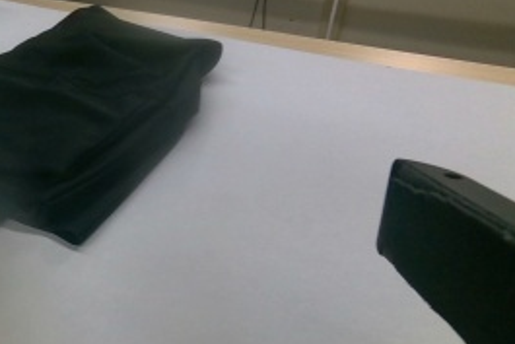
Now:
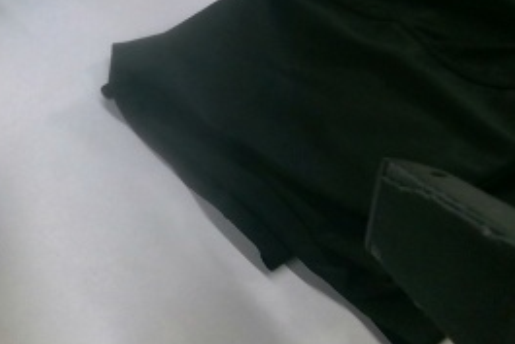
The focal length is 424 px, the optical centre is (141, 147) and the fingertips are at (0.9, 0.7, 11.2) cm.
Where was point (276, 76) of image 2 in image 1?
out of view
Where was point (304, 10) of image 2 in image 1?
[2, 81]
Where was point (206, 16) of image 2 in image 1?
out of view
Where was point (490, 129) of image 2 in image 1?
[107, 114]
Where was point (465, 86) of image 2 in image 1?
[97, 99]
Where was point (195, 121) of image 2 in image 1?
out of view
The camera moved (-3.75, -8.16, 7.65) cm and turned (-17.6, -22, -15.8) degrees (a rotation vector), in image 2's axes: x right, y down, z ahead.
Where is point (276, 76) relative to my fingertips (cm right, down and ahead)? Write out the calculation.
In image 1: out of view, so can't triangulate
Estimated depth ≈ 18.8 cm
Right of the camera = (x − centre x) × depth / focal length = (276 − 141) × 18.8 / 424 = 6.0 cm
Down from the camera = (y − centre y) × depth / focal length = (76 − 147) × 18.8 / 424 = -3.1 cm
Offset = (right, down, depth) − fingertips = (6.0, -3.1, 18.8) − (0.9, 0.7, 11.2) = (5.1, -3.8, 7.6) cm
Is that point where the fingertips would close? no
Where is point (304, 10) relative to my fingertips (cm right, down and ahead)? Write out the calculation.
In image 1: (2, 81)
Lens distortion: small
Without the rotation = (2, 81) rotated by (17.6, 22, 15.8) degrees = (207, -74)
Parallax in x = 207 − 304 = -97 px
Pixels from centre = 207 − 141 = 66 px
Depth = (focal length × move right − pixels from centre × move ahead) / parallax = (424 × (-3.75) − 66 × 7.65) / (-97) = (-1590 − 504.9) / (-97) = -2094.9 / (-97) = 21.6 cm
Right of the camera = (x − centre x) × depth / focal length = (304 − 141) × 21.6 / 424 = 8.3 cm
Down from the camera = (y − centre y) × depth / focal length = (10 − 147) × 21.6 / 424 = -7.0 cm
Offset = (right, down, depth) − fingertips = (8.3, -7.0, 21.6) − (0.9, 0.7, 11.2) = (7.4, -7.7, 10.4) cm
Is that point where the fingertips would close? no
